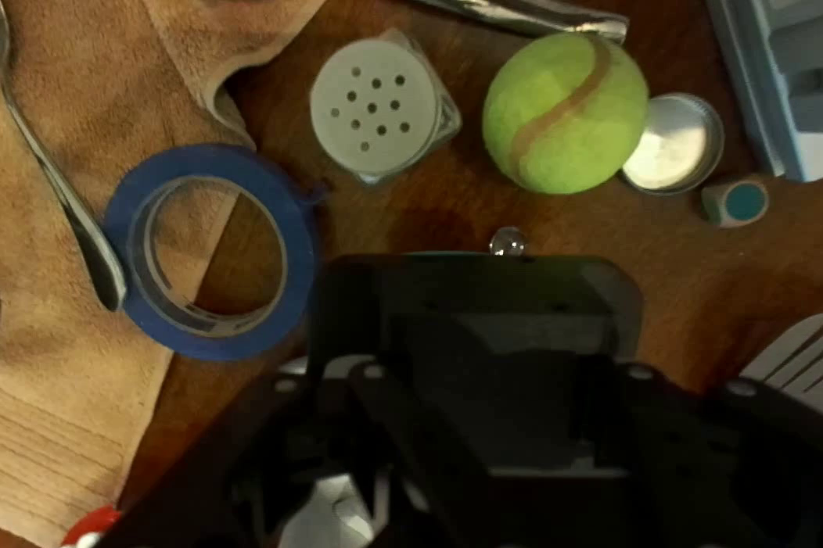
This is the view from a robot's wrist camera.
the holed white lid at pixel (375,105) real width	3.9 centimetres
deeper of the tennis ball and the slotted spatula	the slotted spatula
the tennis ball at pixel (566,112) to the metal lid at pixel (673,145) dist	9.0 centimetres
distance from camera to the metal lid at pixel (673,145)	26.0 centimetres
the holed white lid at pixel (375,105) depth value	17.7 centimetres
